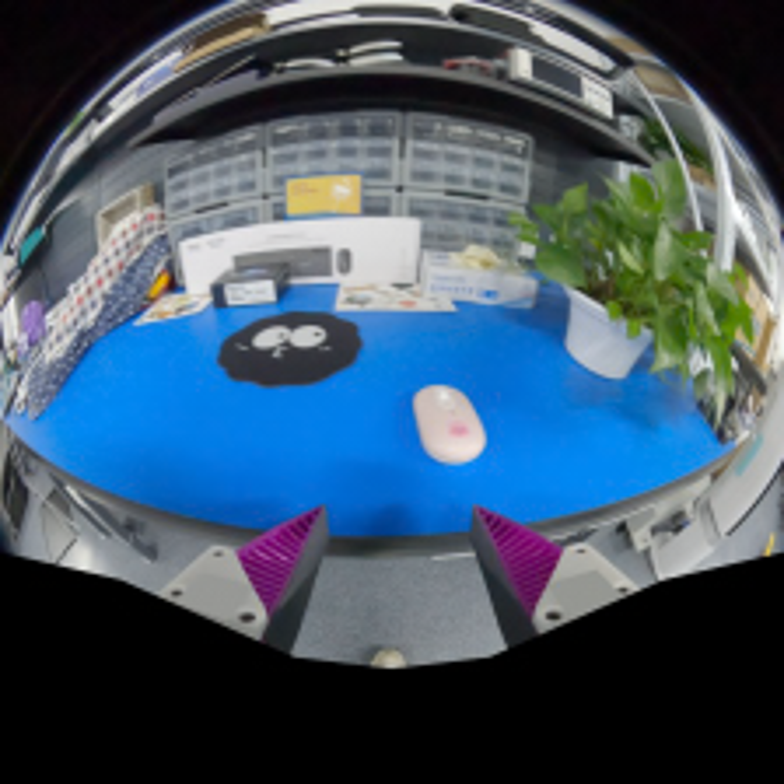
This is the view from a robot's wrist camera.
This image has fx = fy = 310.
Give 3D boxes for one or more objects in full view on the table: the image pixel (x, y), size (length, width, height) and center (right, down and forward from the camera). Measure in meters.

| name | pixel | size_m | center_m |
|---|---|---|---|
| pink computer mouse | [449, 428] | [0.085, 0.055, 0.032] | [0.050, 0.032, 0.284] |

